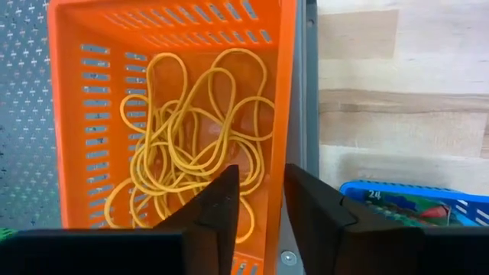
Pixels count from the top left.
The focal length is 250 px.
In the eye-in-hand camera, the up/down gap between the gripper's aim and the orange-red basket at <109, 33> is 6.1cm up.
On the wrist cam picture, the blue basket at <469, 205> is away from where the fingers aim, vertically, by 5.9cm down.
Measured along the approach axis, the fingertips are short of the orange-red basket at <109, 33> by 7.6cm.
To be level with the blue basket at <469, 205>, the gripper must still advance 6.1cm.
From the hand's current position, the orange-red basket at <109, 33> is to the left.
Compared with the jaws, the blue basket at <469, 205> is off to the right.
